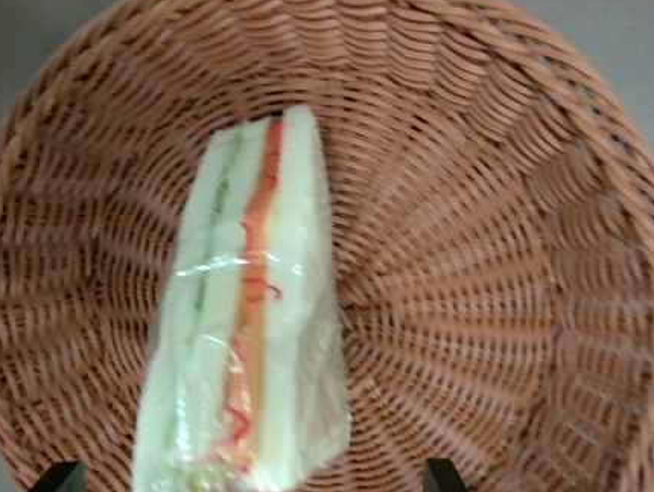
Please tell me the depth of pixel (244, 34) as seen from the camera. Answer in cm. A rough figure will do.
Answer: about 23cm
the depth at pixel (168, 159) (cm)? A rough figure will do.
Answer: about 27cm
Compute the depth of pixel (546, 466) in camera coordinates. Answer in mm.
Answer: about 250mm
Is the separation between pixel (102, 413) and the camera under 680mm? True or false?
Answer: true
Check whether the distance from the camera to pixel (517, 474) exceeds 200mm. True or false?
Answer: true
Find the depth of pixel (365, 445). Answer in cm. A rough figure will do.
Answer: about 28cm
